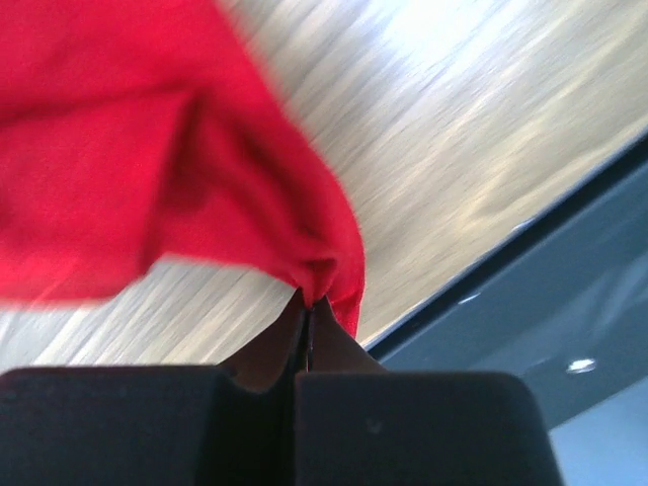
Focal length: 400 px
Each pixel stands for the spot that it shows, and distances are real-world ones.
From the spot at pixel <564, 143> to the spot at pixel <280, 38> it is 9.6 cm.
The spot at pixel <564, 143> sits 12.9 cm from the camera.
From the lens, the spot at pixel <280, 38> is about 10.3 cm away.
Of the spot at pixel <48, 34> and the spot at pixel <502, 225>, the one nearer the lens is the spot at pixel <48, 34>.
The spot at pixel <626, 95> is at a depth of 12.3 cm.
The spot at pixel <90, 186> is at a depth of 11.4 cm.
